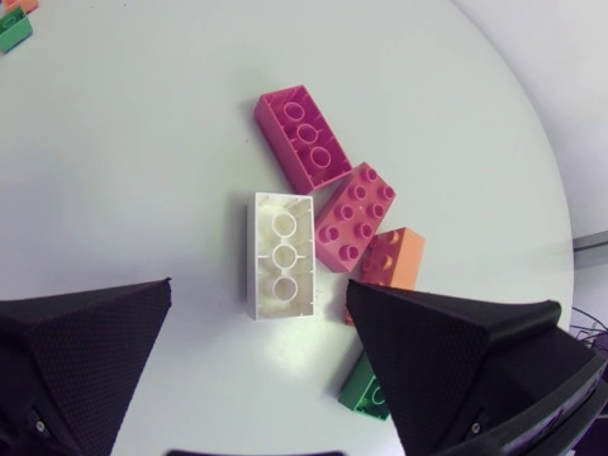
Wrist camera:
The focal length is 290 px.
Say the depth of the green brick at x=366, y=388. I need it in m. Approximately 0.146 m
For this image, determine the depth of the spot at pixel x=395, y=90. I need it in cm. Approximately 23.2 cm
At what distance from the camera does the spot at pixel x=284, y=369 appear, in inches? Approximately 6.0 in
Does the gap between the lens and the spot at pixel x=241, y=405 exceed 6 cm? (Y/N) Y
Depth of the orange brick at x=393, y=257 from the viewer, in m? Approximately 0.160 m
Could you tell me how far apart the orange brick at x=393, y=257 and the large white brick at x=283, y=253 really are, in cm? Approximately 6.4 cm
